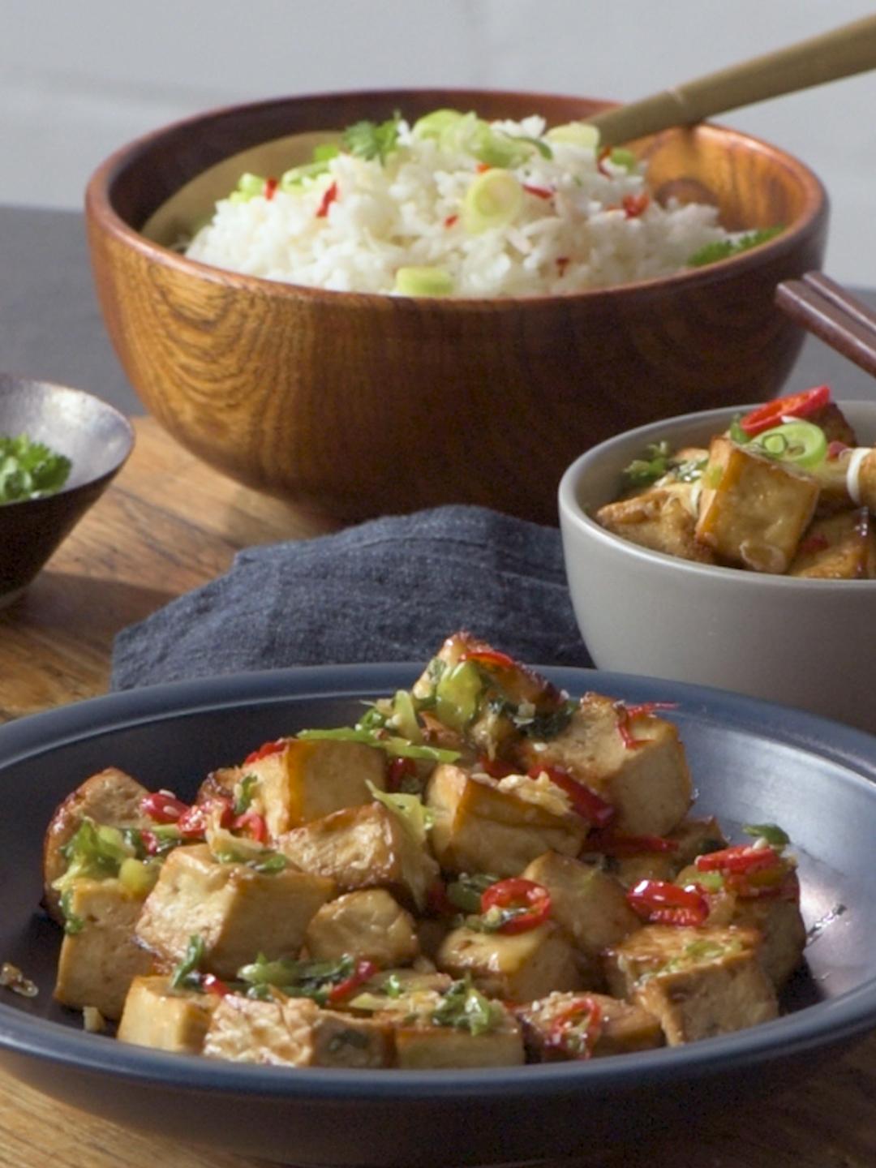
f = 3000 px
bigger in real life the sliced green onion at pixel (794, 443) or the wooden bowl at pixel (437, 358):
the wooden bowl
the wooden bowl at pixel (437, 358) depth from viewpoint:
90.6 cm
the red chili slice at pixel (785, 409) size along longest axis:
2.5 cm
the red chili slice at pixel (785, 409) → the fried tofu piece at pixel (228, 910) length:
25.5 cm
